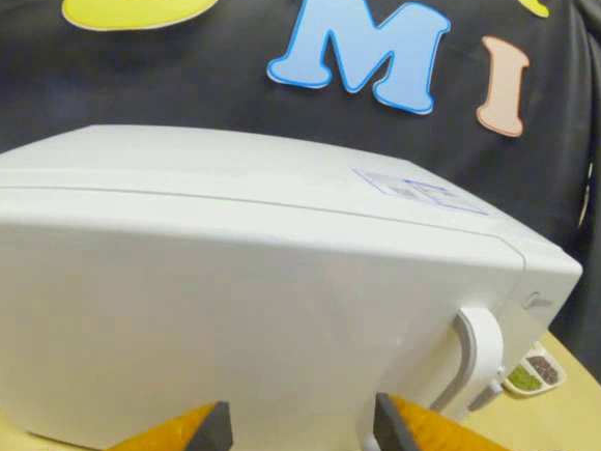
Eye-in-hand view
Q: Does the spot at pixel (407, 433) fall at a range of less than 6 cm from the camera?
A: nope
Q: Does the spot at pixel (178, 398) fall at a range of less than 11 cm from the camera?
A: nope
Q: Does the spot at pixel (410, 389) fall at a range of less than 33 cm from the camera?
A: yep
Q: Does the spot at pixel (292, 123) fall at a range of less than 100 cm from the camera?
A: yep
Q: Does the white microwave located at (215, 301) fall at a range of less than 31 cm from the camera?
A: yep
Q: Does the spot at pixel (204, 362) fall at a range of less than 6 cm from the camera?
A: nope
